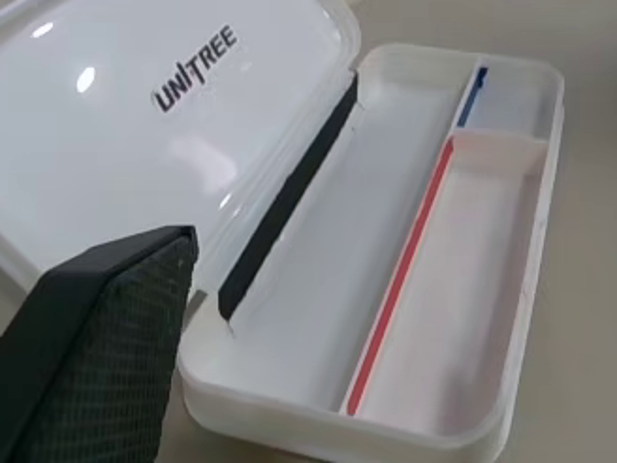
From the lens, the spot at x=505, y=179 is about 25.6 cm away.
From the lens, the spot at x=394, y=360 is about 20.5 cm away.
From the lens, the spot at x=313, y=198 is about 25.8 cm away.
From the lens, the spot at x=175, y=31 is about 22.0 cm away.
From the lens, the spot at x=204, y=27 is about 22.9 cm away.
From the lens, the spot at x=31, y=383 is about 6.6 cm away.
